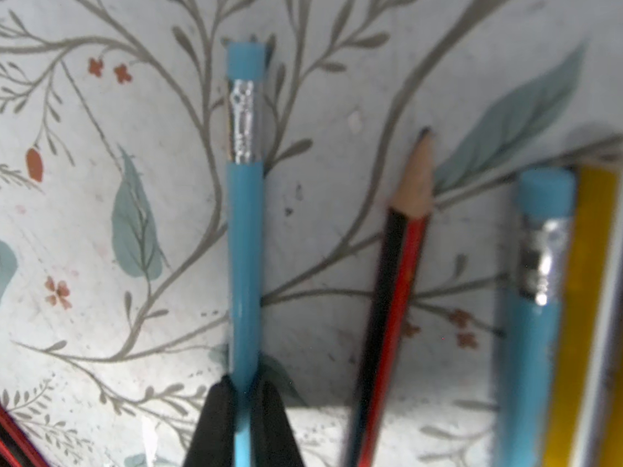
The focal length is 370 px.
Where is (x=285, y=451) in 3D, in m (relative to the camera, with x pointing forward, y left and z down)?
(0.076, 0.006, 0.038)

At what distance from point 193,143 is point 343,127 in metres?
0.03

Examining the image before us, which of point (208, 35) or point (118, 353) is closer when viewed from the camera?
point (208, 35)

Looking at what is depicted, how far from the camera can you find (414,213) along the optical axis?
7.3 centimetres

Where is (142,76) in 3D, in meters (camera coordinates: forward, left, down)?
(0.070, 0.035, -0.030)

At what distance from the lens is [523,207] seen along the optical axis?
68 millimetres

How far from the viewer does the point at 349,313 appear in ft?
0.28

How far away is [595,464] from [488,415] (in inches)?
0.77

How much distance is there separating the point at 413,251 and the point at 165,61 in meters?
0.06

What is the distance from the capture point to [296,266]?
0.273 feet

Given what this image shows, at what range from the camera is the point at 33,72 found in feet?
0.24

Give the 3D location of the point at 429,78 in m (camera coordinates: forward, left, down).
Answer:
(0.063, -0.019, -0.024)

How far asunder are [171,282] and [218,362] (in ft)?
0.08

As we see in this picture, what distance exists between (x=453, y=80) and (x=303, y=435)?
0.09m

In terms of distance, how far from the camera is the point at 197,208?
0.08 m

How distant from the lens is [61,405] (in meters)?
0.12

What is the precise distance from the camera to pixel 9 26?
0.07 m

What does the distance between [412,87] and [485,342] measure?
0.05 meters

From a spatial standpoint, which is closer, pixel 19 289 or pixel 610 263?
pixel 610 263

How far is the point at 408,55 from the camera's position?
62 millimetres

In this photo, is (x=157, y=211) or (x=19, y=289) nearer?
(x=157, y=211)
